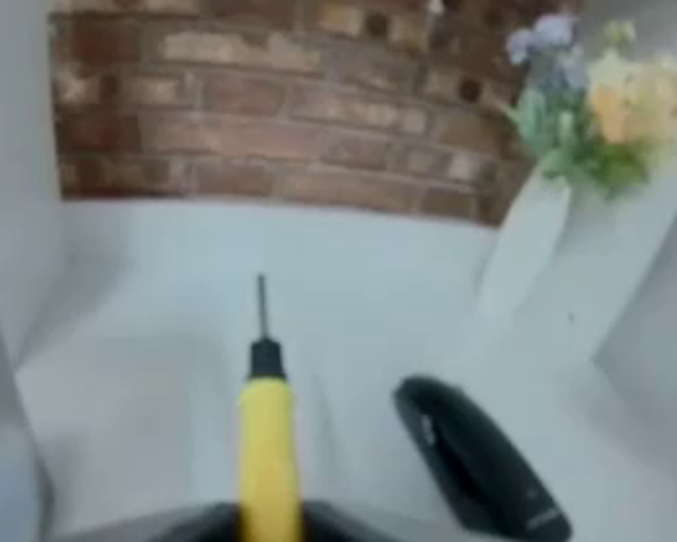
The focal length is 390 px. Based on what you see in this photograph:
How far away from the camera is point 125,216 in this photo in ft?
1.473

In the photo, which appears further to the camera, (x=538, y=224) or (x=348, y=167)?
(x=348, y=167)

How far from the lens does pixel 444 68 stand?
56.6 cm

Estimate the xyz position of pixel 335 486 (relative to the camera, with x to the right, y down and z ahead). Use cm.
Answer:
(0.2, 16.1, 26.8)

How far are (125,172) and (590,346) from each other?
699 mm

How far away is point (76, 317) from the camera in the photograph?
35.2 cm

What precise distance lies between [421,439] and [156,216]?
1.312 feet

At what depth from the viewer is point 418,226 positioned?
0.596 m

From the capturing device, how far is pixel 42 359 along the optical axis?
29.2 centimetres

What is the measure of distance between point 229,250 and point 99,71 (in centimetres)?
29.5

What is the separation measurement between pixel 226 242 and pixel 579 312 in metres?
0.508

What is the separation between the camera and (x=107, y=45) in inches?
16.08

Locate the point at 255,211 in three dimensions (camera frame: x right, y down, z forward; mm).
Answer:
(-107, -80, 506)

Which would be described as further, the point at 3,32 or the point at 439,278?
the point at 439,278

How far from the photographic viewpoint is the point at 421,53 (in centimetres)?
54.4

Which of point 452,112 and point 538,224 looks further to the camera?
point 452,112

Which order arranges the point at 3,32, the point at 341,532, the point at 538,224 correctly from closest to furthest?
the point at 341,532 < the point at 3,32 < the point at 538,224

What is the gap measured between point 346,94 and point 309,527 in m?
0.551

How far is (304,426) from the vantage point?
1.026ft

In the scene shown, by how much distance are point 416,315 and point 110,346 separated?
370 millimetres

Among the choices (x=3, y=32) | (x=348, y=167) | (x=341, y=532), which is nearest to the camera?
(x=341, y=532)

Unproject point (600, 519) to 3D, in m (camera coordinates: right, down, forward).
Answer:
(0.248, 0.216, 0.291)

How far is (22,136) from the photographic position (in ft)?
0.939
